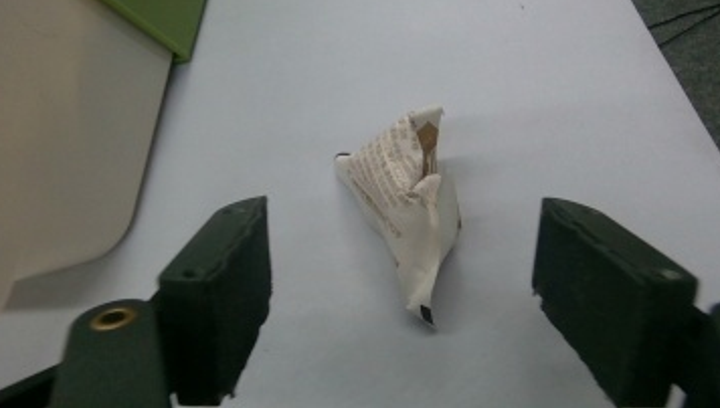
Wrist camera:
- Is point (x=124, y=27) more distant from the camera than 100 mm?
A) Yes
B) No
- A) Yes
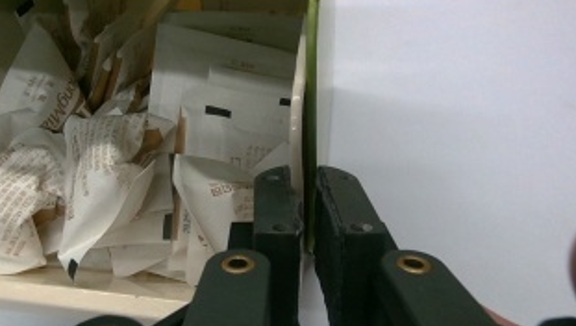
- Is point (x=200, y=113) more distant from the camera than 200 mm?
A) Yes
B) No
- B) No
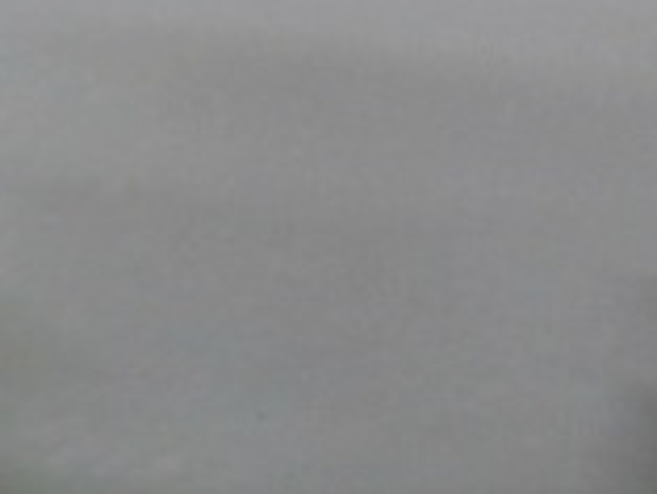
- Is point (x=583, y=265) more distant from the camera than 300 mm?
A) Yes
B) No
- B) No
